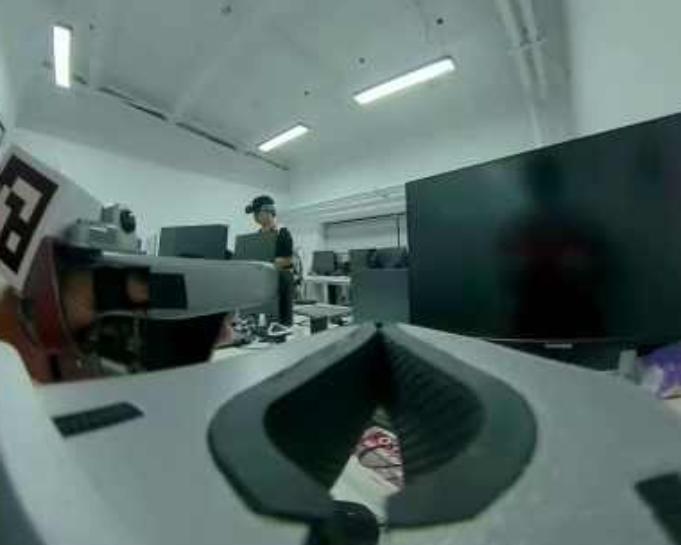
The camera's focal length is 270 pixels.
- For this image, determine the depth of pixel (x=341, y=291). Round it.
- 15 feet
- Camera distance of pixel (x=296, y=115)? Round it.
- 13 feet
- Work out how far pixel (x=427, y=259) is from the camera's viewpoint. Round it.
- 2 feet
